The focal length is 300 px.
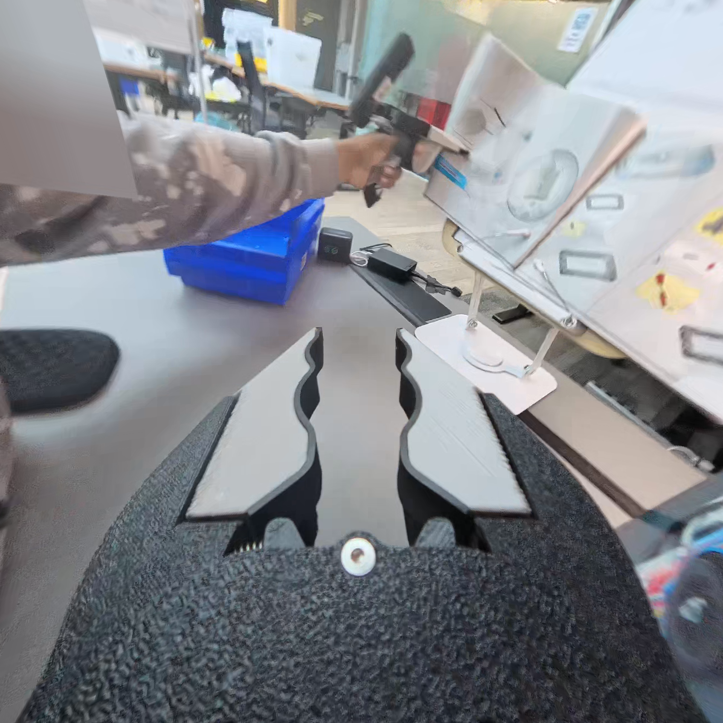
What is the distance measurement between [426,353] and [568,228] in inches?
14.76

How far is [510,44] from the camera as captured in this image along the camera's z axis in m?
3.304

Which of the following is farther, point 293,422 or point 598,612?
point 293,422

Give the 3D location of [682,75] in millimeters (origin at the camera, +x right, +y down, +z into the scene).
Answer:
(343, -305, 324)

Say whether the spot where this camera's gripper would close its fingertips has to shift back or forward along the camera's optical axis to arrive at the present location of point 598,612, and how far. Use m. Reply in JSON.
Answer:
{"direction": "back", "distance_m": 0.104}

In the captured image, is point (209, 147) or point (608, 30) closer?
point (209, 147)

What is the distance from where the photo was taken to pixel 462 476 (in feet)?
0.228

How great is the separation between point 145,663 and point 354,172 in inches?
21.17

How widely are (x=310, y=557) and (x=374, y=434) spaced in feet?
1.126

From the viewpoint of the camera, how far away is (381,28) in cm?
452.3

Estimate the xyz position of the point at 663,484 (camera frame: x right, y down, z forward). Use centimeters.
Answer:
(40.8, 16.5, 40.9)

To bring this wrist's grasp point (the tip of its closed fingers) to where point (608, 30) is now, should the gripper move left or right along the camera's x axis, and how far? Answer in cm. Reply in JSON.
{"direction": "right", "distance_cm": 30.9}

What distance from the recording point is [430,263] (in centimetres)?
246.0

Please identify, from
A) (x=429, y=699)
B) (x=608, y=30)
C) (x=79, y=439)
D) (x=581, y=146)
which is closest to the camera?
(x=429, y=699)

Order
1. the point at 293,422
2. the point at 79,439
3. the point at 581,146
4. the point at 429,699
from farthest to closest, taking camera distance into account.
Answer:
the point at 581,146 > the point at 79,439 > the point at 293,422 > the point at 429,699

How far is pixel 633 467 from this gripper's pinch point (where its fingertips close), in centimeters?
49.1

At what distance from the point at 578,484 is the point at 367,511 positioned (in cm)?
28.4

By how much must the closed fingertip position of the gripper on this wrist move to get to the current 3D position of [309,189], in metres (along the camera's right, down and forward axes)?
(-0.072, -0.223, 0.266)

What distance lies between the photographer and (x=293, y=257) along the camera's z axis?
51.0 centimetres

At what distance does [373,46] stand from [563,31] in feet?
9.977

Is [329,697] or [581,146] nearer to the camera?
[329,697]

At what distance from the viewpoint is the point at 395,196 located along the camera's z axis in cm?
367.9

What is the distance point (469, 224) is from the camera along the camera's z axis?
0.464m

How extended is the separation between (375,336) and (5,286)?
0.575 m

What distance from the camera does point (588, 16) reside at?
9.056 ft

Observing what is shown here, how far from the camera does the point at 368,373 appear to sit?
46.7 cm

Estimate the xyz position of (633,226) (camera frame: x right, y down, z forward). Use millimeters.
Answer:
(289, -144, 323)
